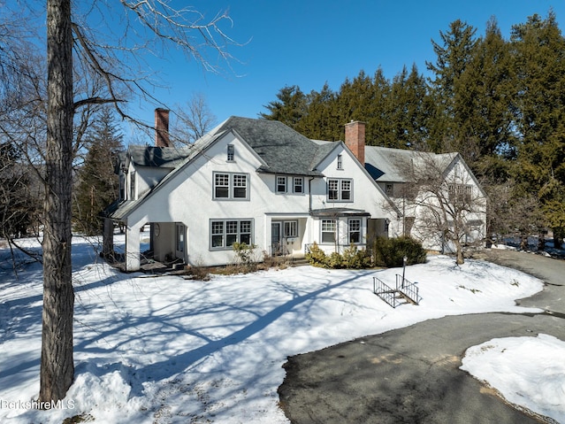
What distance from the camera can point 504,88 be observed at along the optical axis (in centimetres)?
3135

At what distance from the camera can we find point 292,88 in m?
55.0

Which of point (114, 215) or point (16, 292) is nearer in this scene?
point (16, 292)

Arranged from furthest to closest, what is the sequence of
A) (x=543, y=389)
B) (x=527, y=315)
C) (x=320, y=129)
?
(x=320, y=129) → (x=527, y=315) → (x=543, y=389)

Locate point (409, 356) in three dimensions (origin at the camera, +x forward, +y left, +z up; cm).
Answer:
(912, -349, -394)

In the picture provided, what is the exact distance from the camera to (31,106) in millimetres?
7138

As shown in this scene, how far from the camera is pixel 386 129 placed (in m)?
42.8

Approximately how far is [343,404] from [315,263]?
532 inches

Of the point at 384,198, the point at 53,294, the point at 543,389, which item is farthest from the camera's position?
the point at 384,198

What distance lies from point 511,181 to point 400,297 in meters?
21.4

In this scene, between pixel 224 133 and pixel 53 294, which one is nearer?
pixel 53 294

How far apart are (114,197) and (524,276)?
34586 millimetres

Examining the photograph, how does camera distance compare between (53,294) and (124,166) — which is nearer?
(53,294)

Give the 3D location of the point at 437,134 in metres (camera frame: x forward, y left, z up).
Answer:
(39.08, -18.15, 9.12)

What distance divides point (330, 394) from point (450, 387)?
110 inches

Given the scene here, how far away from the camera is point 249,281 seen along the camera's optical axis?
1581 centimetres

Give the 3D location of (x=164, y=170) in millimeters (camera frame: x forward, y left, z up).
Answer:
(19523, 6889, 2438)

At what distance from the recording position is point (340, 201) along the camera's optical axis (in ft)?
76.4

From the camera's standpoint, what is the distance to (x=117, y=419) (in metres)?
5.72

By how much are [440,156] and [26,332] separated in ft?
101

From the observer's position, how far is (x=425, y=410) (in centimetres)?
650

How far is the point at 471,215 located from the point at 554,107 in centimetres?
1066

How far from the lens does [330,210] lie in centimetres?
2189
